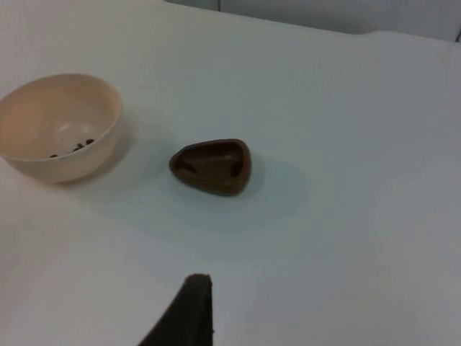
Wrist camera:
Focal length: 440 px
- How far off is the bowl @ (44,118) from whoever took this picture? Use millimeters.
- about 546 mm
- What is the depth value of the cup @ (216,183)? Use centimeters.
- about 48.2 cm
